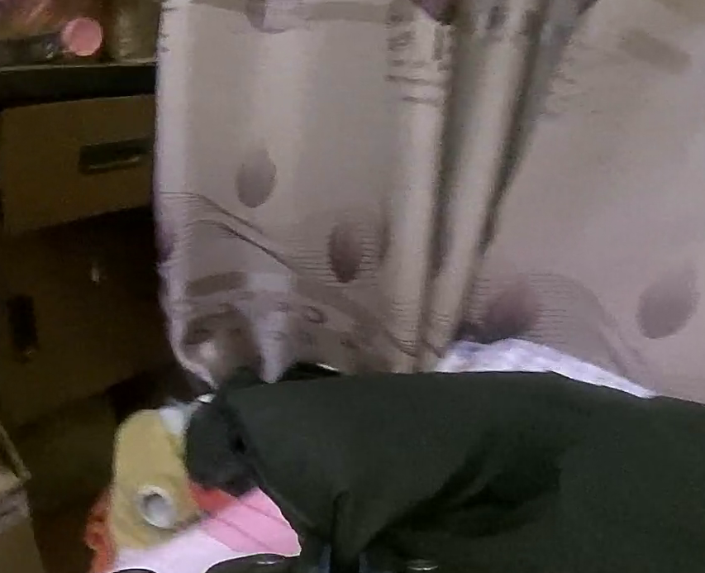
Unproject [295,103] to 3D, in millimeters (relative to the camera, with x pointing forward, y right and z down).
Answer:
(718, -69, -224)

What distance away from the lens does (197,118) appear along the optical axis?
2.345 ft

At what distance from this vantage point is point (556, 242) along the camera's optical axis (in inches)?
23.09

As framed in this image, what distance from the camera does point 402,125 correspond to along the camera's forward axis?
59.5cm

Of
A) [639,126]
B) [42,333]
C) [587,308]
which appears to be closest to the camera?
[639,126]

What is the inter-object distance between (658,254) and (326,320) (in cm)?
41.7

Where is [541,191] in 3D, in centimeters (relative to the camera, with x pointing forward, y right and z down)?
(56.1, 17.9, -9.5)

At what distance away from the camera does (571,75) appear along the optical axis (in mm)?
493

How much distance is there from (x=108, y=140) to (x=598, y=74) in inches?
21.29

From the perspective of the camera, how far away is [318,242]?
2.490ft

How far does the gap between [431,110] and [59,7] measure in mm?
475

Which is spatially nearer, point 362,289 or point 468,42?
point 468,42

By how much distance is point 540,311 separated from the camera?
2.037 feet

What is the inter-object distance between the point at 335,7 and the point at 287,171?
21.6 centimetres

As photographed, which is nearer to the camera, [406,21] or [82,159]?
[406,21]

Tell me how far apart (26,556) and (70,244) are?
18.65 inches

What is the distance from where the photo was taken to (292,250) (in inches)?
31.00

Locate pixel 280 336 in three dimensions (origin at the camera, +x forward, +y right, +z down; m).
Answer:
(0.822, -0.097, 0.066)

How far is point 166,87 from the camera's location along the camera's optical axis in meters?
0.69

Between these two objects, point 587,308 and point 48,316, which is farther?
point 48,316

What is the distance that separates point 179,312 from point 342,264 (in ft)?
0.77

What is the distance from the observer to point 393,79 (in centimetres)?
59.2

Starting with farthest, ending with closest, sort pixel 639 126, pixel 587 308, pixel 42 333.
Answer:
1. pixel 42 333
2. pixel 587 308
3. pixel 639 126
